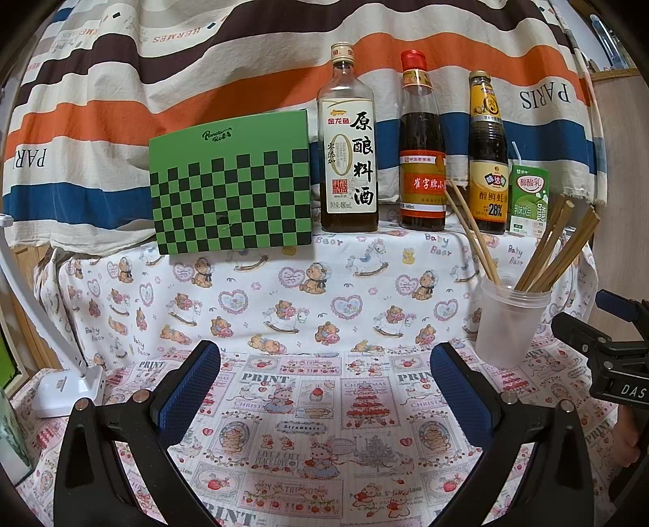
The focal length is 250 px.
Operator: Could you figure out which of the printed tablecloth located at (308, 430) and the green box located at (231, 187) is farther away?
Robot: the green box
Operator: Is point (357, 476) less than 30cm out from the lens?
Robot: yes
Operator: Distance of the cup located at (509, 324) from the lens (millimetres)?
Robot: about 213mm
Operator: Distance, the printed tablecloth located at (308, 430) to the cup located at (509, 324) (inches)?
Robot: about 9.2in
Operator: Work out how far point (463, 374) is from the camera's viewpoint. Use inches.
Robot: about 2.8in
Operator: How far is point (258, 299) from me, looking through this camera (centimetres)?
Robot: about 27.4cm
